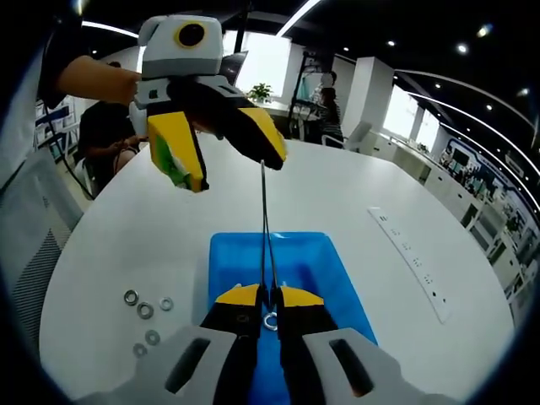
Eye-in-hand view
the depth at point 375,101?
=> 300.4 centimeters
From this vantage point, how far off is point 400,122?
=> 368.7 centimeters
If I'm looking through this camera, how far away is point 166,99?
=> 8.5 centimeters
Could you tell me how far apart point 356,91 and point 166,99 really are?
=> 450.3 centimeters
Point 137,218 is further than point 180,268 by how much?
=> 4.3 centimeters
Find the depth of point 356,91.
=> 315.2 centimeters
